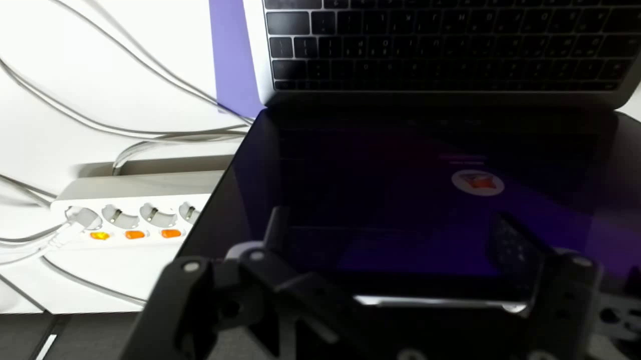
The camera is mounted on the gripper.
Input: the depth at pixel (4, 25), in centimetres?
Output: Approximately 29.7 centimetres
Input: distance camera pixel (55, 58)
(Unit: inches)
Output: Approximately 12.4 inches
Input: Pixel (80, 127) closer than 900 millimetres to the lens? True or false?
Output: True
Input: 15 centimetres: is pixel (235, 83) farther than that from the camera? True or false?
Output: True
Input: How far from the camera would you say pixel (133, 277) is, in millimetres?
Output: Approximately 557 millimetres
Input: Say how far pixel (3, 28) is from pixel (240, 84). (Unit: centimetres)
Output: Approximately 19.2 centimetres
